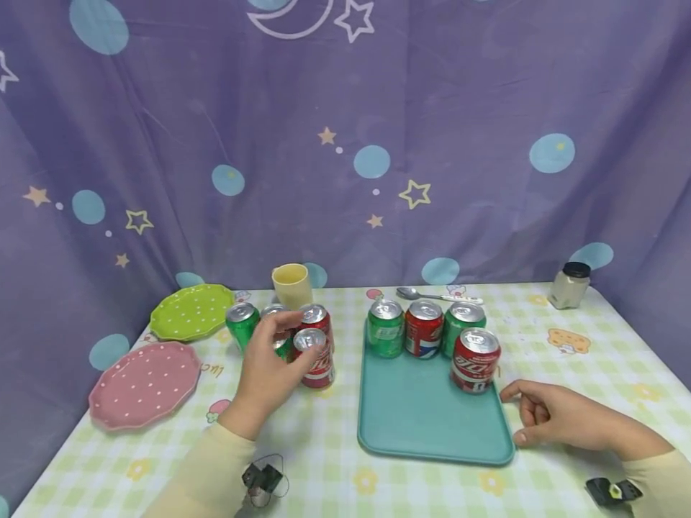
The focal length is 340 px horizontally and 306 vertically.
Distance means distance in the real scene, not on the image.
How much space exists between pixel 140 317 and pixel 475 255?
774 mm

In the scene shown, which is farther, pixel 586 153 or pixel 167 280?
pixel 167 280

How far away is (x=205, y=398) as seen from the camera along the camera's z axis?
59.4cm

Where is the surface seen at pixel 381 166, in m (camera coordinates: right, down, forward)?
(0.072, -0.208, 0.704)

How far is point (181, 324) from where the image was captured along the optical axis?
0.75 meters

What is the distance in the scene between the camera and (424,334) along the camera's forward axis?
605 millimetres

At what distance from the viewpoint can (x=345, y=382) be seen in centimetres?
60.8

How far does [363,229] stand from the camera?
781 millimetres

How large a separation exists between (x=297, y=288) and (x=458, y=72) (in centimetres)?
53.4

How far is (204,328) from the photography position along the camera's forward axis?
72.5 cm

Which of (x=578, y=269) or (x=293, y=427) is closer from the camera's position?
(x=293, y=427)

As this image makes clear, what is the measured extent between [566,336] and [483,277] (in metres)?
0.20

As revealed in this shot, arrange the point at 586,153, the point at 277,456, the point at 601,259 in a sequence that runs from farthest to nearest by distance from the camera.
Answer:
the point at 601,259, the point at 586,153, the point at 277,456

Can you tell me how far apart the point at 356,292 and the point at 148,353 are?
468 mm

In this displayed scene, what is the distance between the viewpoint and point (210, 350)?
2.265 feet

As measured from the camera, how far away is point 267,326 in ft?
1.45

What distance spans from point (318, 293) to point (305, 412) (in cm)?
32.2

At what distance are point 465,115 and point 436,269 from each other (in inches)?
14.30

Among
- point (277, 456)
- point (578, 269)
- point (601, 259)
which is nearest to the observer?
point (277, 456)

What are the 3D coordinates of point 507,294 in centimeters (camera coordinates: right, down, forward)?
(35.9, 8.7, 79.1)

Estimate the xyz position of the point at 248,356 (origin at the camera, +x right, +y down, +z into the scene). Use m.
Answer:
(-0.125, 0.140, 0.435)

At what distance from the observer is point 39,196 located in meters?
0.52

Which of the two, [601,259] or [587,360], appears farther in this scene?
[601,259]
